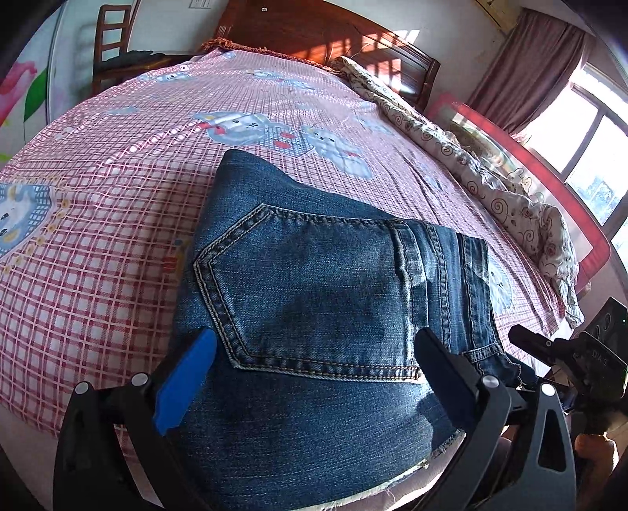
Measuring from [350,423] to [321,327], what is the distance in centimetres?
4.8

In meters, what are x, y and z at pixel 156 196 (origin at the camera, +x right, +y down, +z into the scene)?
(-0.134, -0.057, 0.169)

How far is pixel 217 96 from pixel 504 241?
30.62 inches

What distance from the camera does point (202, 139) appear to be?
0.250 meters

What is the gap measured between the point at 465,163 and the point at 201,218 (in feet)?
2.782

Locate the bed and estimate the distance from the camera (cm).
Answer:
(118, 244), 12.9 cm

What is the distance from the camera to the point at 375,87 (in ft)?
3.362

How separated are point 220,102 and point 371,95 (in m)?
0.954

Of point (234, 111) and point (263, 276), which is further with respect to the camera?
point (234, 111)

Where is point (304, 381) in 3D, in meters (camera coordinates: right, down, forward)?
(-0.004, 0.051, 0.097)

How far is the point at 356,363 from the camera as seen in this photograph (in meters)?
0.107

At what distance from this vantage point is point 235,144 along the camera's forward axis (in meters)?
0.267

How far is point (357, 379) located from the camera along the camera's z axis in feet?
0.342

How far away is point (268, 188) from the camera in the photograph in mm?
149

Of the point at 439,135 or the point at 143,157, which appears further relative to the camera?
the point at 439,135

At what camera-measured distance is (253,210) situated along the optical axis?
0.441 ft

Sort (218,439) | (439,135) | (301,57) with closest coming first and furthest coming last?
(218,439), (439,135), (301,57)

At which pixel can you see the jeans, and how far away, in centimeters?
(314, 315), 11.3 centimeters

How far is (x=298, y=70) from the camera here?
0.911 metres
